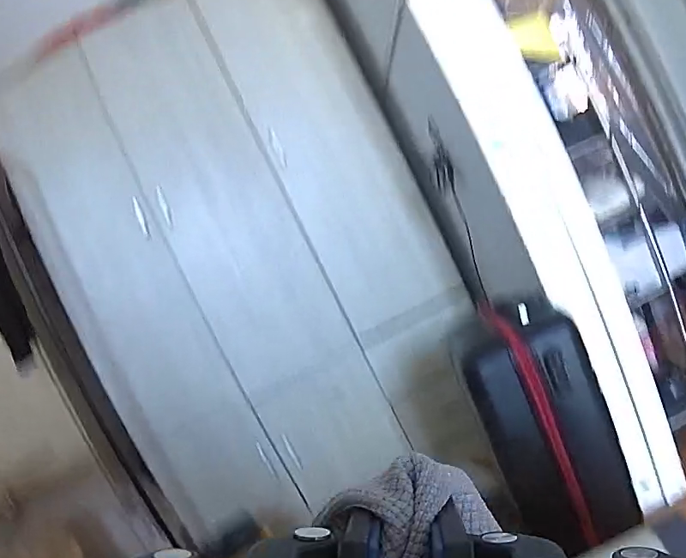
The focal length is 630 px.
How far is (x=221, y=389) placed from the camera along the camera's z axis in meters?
1.724

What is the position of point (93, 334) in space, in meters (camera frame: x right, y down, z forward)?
(-0.694, 0.136, 1.694)

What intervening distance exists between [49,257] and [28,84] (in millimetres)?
533

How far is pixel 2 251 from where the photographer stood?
1.420 meters

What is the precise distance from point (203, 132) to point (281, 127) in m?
0.218

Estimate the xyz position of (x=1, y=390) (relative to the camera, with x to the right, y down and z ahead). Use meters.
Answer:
(-1.059, 0.303, 1.763)

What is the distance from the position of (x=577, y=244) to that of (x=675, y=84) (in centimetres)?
136.3

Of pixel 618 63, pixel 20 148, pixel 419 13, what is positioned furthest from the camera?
pixel 618 63

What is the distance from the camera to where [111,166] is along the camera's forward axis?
1.711 metres

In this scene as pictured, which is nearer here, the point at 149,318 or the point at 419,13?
the point at 419,13

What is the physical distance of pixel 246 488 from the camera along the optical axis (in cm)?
171.9

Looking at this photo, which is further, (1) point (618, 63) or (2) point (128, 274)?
(1) point (618, 63)

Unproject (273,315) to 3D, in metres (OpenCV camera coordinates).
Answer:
(-0.188, 0.097, 1.749)

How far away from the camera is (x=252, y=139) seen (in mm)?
1759

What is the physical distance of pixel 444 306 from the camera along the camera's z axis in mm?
1813

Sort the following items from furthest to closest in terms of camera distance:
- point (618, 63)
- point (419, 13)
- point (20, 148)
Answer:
point (618, 63)
point (20, 148)
point (419, 13)

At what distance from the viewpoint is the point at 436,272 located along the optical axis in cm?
181.4

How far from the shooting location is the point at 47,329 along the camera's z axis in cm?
167.5

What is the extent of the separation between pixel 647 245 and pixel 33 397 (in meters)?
1.741

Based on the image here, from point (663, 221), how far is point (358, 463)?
1.052 m

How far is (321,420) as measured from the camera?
1.753 meters

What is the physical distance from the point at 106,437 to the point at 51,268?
51.7 cm

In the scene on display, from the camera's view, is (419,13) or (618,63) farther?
(618,63)
